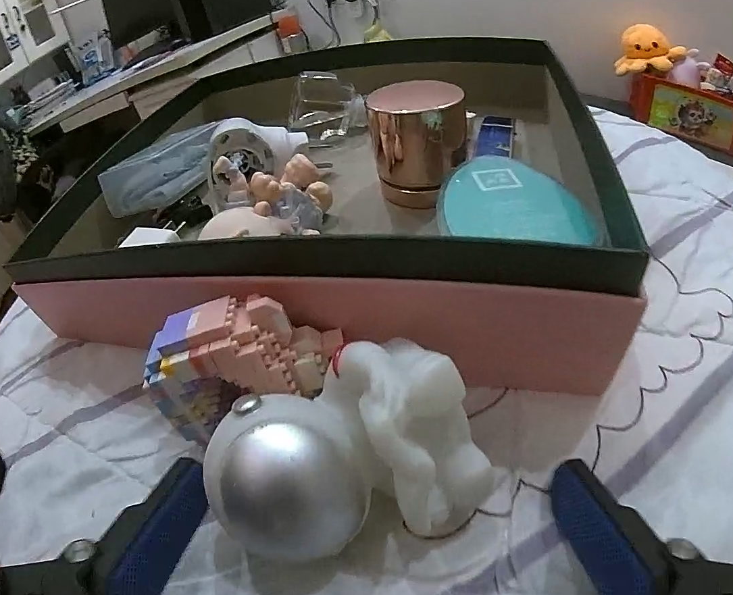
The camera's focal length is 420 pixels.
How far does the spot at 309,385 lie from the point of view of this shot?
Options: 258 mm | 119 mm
119 mm
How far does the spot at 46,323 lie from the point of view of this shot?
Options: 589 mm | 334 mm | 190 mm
190 mm
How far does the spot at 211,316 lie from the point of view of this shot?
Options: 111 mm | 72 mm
111 mm
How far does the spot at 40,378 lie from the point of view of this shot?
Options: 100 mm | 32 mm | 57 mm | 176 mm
176 mm
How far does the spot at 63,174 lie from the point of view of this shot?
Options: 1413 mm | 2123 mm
1413 mm
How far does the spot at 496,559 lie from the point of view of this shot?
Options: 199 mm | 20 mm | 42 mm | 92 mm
92 mm
